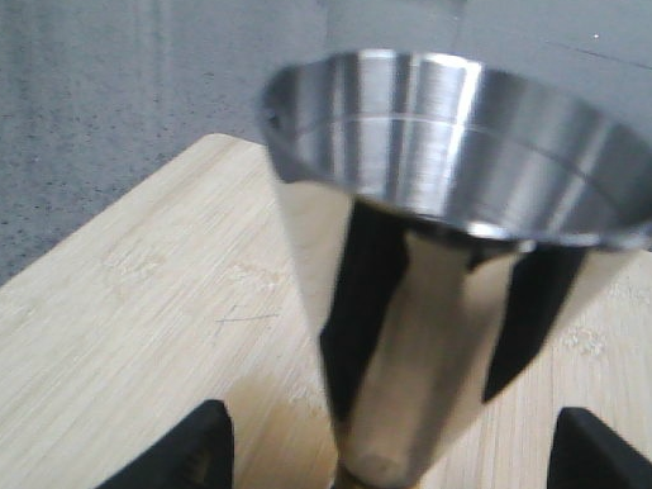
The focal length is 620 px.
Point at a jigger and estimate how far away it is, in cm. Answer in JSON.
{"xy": [462, 200], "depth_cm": 8.9}
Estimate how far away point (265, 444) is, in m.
0.167
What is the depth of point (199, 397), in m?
0.175
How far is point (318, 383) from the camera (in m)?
0.188
